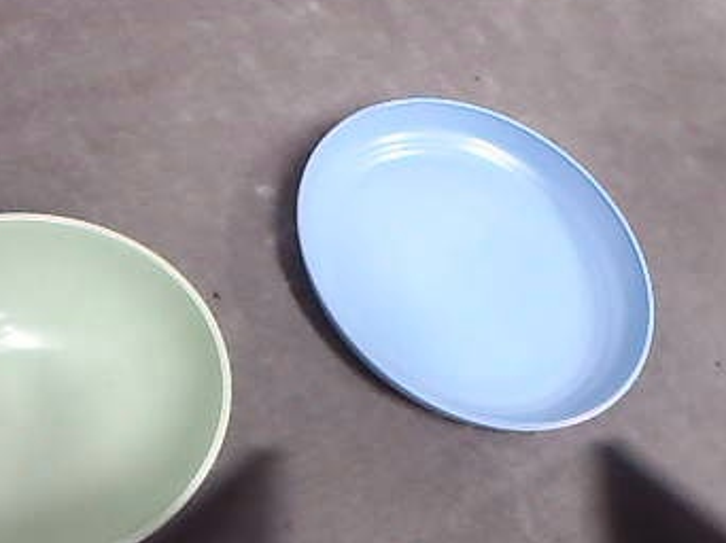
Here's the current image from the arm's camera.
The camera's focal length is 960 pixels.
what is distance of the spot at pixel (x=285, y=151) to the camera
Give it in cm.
I'd estimate 51.1 cm.

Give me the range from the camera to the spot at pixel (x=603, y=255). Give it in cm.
I'd estimate 53.3 cm.

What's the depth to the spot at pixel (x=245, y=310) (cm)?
I'd estimate 45.0 cm.

